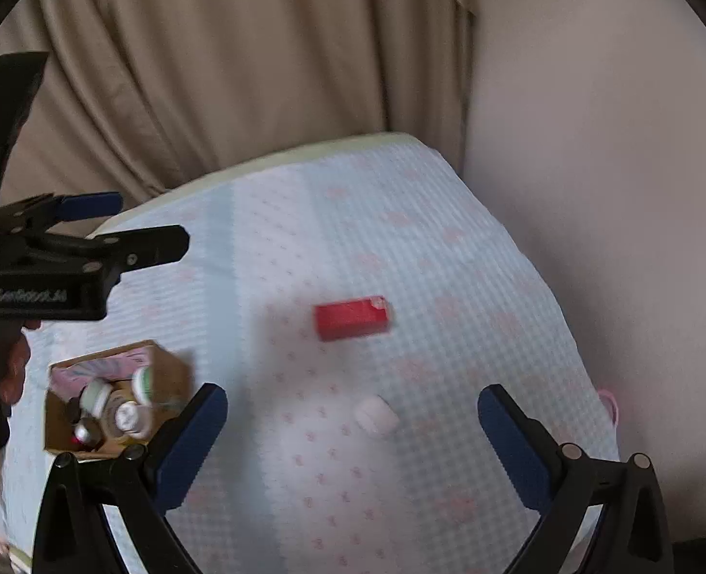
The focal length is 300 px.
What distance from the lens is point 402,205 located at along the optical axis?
0.544 m

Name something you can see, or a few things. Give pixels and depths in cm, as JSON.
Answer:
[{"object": "blue checked cloth", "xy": [398, 224], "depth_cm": 51.8}, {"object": "small white case", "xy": [376, 416], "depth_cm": 34.7}, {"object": "red box", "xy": [352, 318], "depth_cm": 38.8}]

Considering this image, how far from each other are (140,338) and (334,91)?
0.723 metres

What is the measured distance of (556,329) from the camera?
369mm

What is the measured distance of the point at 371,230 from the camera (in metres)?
0.517

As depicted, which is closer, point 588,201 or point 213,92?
point 588,201

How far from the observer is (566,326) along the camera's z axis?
369 millimetres

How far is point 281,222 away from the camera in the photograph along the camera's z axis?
552 mm

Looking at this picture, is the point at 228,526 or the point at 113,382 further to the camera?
the point at 113,382

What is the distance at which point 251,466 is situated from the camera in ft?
1.050

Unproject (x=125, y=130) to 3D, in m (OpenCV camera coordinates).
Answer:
(-0.622, -0.440, 0.552)

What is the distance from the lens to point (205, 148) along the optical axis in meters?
0.705

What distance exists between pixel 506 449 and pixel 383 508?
0.288 meters

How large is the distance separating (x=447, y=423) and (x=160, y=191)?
36.86 inches

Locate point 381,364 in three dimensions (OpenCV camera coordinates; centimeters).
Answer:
(3.8, 10.2, 38.6)

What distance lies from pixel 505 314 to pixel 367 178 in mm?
389

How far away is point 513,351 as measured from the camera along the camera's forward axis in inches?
14.37

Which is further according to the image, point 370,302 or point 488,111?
point 488,111
